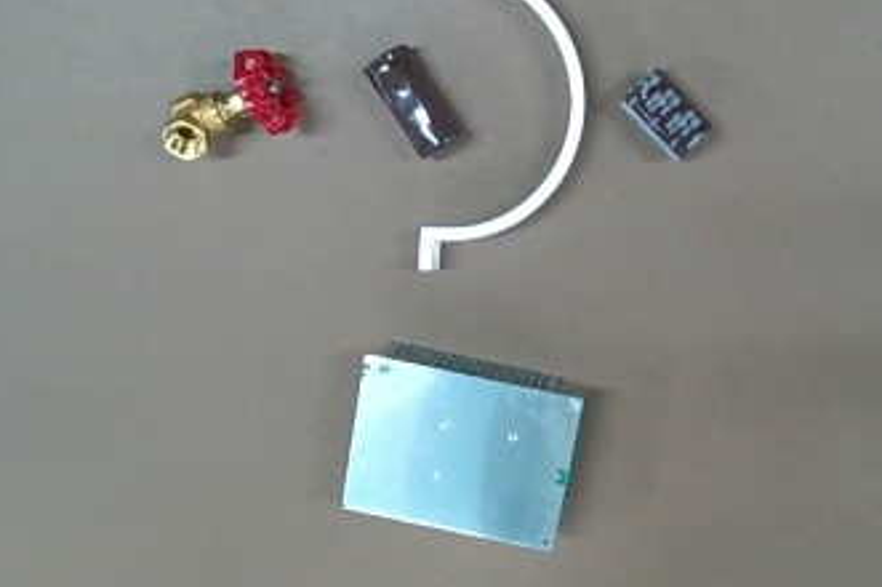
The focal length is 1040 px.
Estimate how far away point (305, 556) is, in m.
0.667
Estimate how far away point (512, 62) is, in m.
0.601
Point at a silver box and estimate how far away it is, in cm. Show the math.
Location: (462, 441)
Edges: (356, 422), (570, 467)
Size in pixels = √((570 - 356)² + (467 - 422)²) = 219 px
Real size ≈ 12.8 cm
Distance from the camera = focal length · real size / size in pixels = 1040 · 12.8 / 219 = 60.8 cm
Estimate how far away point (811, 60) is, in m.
0.590
